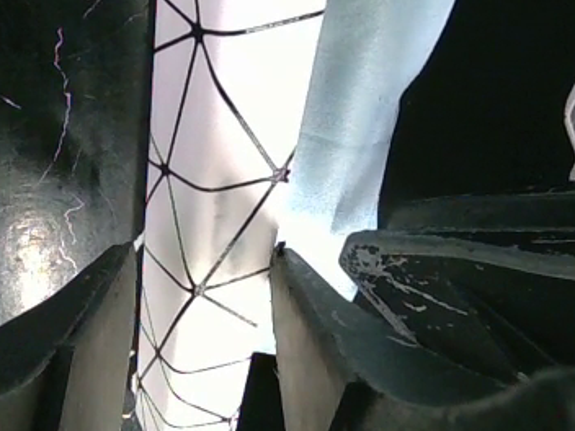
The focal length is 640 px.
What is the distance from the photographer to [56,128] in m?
0.134

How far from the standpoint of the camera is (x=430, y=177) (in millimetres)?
189

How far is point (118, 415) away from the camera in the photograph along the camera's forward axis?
12.2 cm

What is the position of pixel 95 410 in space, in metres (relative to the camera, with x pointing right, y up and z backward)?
(-0.029, -0.030, -0.096)

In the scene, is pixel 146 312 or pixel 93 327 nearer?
pixel 93 327

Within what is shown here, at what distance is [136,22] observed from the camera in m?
0.128

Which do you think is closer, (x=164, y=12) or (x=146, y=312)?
(x=164, y=12)

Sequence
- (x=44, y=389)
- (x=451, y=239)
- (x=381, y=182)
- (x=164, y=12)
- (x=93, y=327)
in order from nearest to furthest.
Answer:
(x=44, y=389) → (x=93, y=327) → (x=164, y=12) → (x=451, y=239) → (x=381, y=182)

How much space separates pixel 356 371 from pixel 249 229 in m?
0.065

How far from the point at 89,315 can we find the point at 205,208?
4.3cm

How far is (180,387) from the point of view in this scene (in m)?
0.165

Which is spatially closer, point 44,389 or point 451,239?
point 44,389

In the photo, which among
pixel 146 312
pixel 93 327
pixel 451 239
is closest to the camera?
pixel 93 327

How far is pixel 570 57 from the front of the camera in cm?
16.2

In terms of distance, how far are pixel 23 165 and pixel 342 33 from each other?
7.9 centimetres

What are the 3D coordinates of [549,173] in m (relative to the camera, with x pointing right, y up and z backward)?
(0.073, 0.012, -0.187)

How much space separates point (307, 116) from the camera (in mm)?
161

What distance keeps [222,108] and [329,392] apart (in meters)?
0.059

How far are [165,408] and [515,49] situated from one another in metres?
0.129

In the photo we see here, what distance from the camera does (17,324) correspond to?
92 mm

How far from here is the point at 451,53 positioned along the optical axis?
0.166m

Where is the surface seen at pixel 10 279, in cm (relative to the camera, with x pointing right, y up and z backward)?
(-6.9, -1.6, -15.4)
